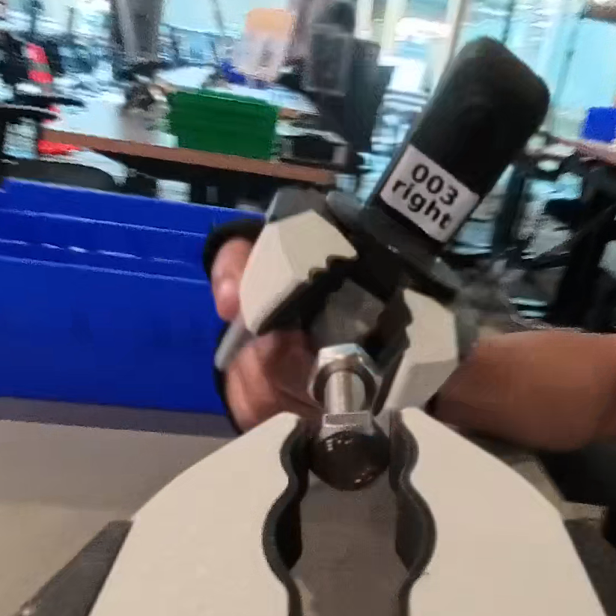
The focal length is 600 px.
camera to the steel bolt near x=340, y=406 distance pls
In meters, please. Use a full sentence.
The steel bolt near x=340, y=406 sits 0.131 meters from the camera.
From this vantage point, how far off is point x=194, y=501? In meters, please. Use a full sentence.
Measured from the camera, point x=194, y=501 is 0.095 meters away.
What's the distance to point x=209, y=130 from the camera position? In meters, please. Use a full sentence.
The z-distance from the camera to point x=209, y=130 is 1.763 meters.
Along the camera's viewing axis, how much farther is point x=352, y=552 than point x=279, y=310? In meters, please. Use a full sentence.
The depth of point x=352, y=552 exceeds that of point x=279, y=310 by 0.133 meters.
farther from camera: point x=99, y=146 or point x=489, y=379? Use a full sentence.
Checking point x=99, y=146 against point x=489, y=379, the farther from the camera turns out to be point x=99, y=146.
